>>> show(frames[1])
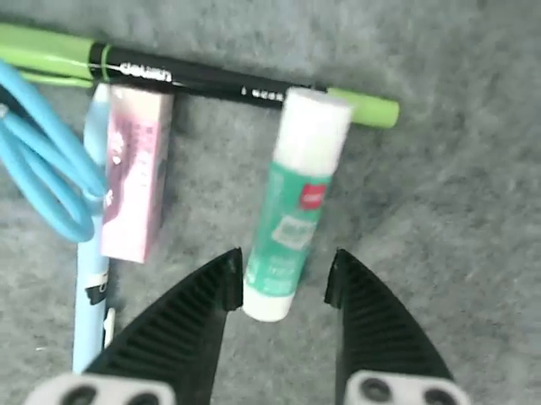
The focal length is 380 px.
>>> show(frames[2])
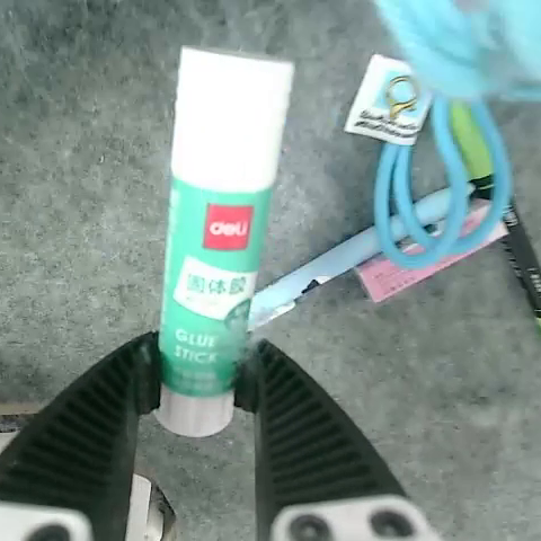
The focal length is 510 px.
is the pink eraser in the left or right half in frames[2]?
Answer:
right
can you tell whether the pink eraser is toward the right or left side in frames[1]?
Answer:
left
